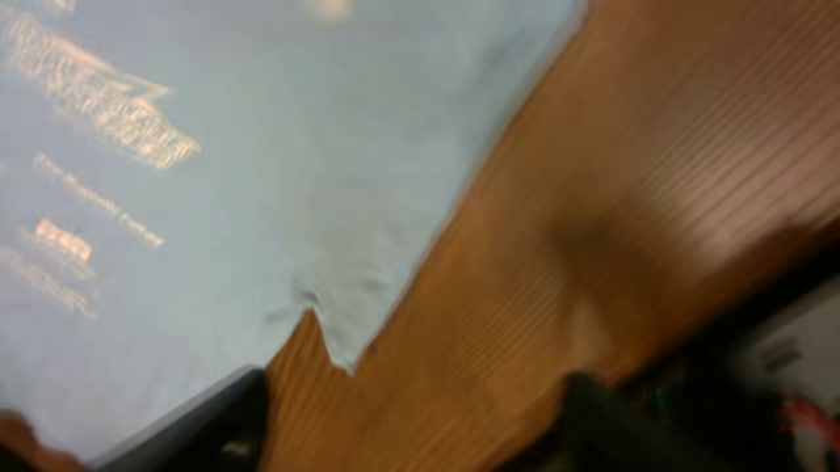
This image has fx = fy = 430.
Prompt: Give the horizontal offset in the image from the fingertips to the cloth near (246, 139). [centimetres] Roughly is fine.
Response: Left by 9 cm

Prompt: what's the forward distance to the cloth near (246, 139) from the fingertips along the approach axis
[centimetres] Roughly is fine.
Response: 16 cm

